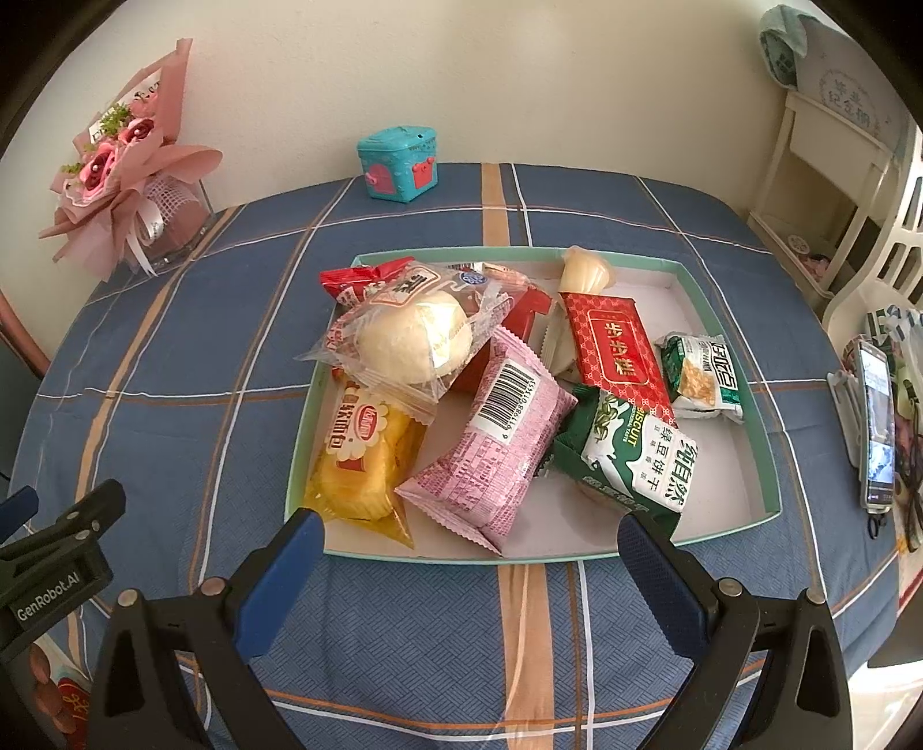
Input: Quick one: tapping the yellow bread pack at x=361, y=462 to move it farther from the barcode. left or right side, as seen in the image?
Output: right
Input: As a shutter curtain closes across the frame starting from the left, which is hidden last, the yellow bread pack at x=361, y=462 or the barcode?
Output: the barcode
